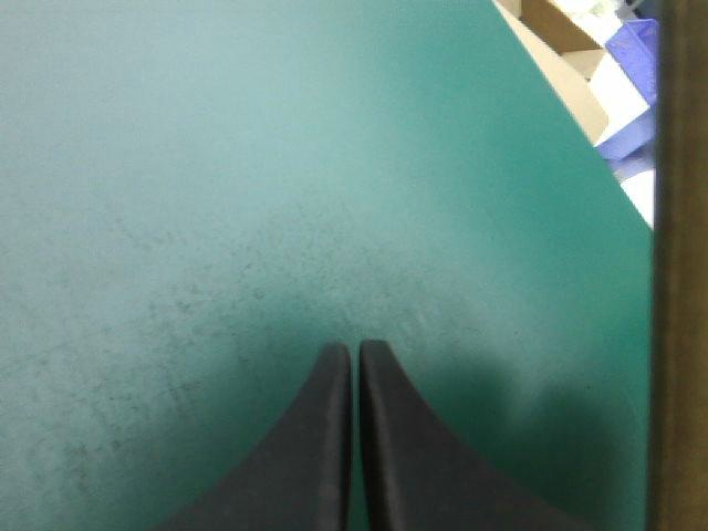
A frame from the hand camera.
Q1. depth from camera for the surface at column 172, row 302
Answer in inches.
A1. 4.8 in

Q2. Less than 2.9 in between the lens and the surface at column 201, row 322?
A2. No

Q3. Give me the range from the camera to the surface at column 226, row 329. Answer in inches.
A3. 4.9 in

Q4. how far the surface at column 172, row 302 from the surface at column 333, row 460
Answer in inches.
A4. 2.5 in

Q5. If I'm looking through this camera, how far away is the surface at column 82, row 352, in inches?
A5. 4.4 in

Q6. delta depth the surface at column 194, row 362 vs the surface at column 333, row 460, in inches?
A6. 1.8 in

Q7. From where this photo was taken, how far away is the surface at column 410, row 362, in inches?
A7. 5.6 in

